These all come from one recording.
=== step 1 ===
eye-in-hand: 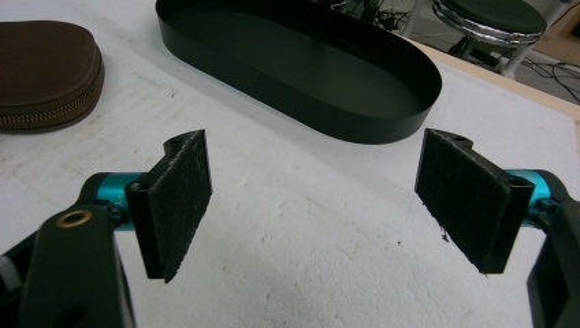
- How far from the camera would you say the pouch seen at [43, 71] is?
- 8 inches
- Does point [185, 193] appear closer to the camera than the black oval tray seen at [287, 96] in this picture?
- yes
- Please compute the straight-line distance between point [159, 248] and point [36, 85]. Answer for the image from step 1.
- 8 inches
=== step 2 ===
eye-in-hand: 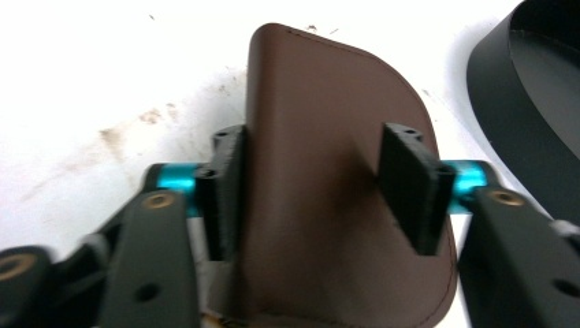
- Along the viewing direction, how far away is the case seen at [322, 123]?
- 4 inches
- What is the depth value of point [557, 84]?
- 8 inches
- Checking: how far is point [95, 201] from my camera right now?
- 4 inches
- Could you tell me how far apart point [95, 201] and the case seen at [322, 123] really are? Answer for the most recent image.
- 3 inches
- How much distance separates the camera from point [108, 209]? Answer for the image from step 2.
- 4 inches
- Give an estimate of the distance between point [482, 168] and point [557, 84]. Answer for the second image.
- 8 inches
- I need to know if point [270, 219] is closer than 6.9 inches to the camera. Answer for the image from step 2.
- yes
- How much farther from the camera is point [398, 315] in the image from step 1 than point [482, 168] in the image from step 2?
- 3 inches
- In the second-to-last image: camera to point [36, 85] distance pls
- 8 inches
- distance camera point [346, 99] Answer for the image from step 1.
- 11 inches
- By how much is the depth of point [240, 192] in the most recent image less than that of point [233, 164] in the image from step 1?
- 5 inches
